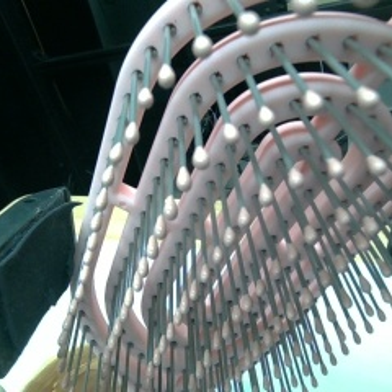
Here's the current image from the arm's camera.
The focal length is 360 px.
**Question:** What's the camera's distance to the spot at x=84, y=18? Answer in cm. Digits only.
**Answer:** 116.0

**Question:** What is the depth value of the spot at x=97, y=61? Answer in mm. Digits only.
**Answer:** 1128

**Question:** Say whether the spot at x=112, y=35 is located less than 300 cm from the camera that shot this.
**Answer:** yes

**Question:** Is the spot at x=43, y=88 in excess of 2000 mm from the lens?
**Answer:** no

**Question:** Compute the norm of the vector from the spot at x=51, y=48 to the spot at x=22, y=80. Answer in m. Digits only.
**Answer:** 0.154

